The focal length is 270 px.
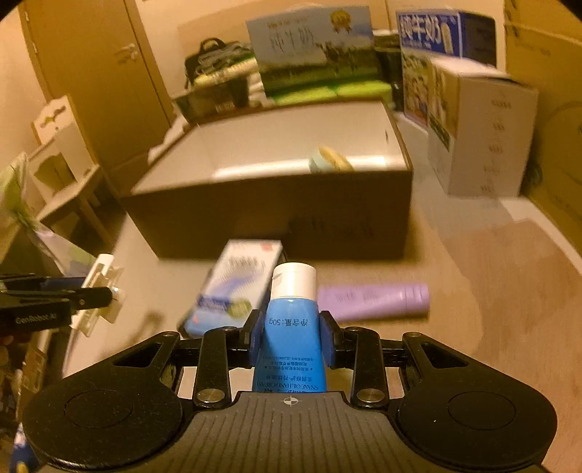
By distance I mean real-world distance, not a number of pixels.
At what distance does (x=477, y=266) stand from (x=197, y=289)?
1.100 feet

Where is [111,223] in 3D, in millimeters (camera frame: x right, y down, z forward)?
(-1168, -188, 1497)

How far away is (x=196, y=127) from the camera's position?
45.5 cm

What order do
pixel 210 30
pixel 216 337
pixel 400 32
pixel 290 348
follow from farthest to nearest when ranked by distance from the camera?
1. pixel 210 30
2. pixel 400 32
3. pixel 290 348
4. pixel 216 337

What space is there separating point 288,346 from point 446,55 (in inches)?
20.81

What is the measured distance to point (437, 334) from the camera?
22.0cm

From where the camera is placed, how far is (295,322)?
12.7cm

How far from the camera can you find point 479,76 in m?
0.215

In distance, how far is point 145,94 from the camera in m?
1.412

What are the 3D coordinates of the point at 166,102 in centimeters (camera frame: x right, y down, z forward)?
(-82.8, -100.8, 148.9)

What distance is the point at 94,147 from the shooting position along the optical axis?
1532mm

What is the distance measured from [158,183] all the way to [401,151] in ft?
1.108

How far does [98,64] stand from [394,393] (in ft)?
7.045

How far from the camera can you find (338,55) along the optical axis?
48.4 cm

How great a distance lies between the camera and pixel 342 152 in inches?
17.99

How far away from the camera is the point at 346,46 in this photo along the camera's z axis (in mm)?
469

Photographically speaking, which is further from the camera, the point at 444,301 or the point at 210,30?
the point at 210,30

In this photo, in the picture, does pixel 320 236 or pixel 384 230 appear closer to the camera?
pixel 384 230

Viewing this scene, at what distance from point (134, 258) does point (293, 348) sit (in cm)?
37.7

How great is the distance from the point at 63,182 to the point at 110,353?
159.9cm

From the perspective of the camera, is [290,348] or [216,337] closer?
[216,337]

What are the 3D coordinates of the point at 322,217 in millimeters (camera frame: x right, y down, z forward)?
(32, -34, 263)

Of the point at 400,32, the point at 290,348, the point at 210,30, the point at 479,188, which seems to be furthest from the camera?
the point at 210,30
